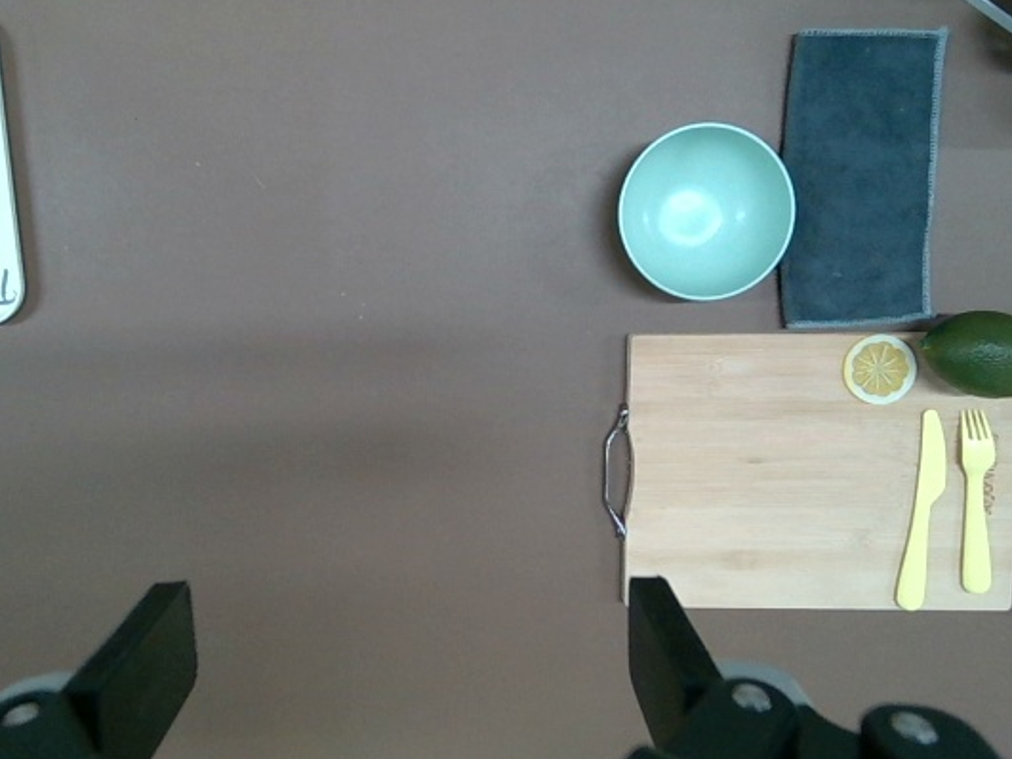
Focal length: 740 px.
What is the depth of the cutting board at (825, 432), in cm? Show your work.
Real size ≈ 23.5 cm
Edges: (821, 606), (828, 333)
Apparent size = √((828 − 821)² + (606 − 333)²) = 273 px
Distance = focal length × real size / apparent size = 740 × 23.5 / 273 = 63.7 cm
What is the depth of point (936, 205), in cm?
59.9
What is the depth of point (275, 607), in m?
0.654
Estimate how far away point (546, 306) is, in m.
0.620
